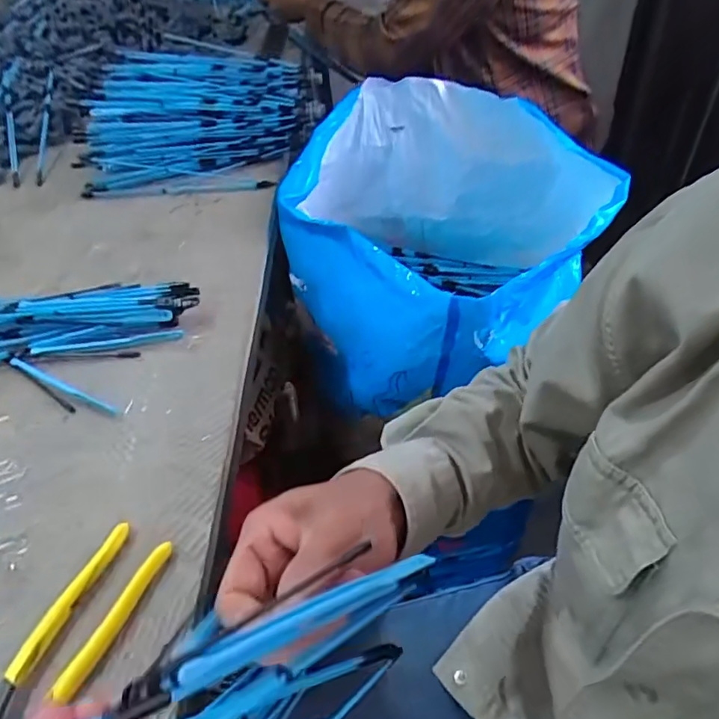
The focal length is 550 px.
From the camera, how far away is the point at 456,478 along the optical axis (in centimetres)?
34.2

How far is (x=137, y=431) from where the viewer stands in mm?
453

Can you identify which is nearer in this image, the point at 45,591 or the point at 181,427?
the point at 45,591

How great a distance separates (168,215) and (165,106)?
5.75 inches

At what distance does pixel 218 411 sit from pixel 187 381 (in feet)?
0.156

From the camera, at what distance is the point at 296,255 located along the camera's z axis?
69.4 cm

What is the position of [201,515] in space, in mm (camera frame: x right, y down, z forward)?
(-116, 114, 400)

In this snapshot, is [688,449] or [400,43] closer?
[688,449]

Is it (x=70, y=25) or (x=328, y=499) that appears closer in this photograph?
(x=328, y=499)

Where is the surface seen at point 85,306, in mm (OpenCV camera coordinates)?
(-262, -50, 522)

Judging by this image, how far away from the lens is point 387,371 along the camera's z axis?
58.5 centimetres

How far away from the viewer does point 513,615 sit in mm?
486

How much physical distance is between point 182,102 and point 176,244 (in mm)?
206

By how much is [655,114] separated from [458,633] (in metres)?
1.389

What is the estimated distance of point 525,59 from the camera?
90.3 cm

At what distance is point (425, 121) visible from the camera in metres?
0.768

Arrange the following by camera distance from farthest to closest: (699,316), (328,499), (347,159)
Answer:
(347,159), (328,499), (699,316)

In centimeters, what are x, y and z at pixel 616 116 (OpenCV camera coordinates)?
(65.9, -62.2, 139.8)

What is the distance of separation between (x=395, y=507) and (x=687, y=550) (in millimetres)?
145

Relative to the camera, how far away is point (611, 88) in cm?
137.5

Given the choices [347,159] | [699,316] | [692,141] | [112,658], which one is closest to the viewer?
[699,316]

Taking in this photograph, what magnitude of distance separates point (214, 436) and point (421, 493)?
0.203 metres

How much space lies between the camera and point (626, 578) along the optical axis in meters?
0.246
